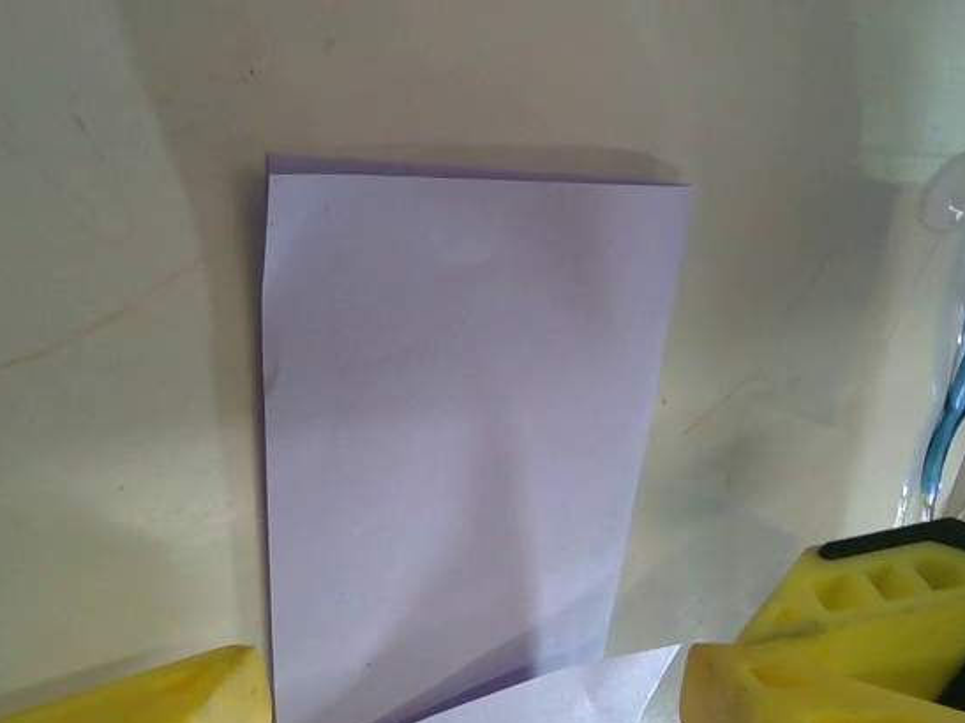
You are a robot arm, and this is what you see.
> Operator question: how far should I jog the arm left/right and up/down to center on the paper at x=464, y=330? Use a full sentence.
Move 2 mm to the left and 34 mm up to align with the paper.
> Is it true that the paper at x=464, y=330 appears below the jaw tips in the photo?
No.
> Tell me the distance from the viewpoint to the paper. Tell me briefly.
Looks like 119 mm.
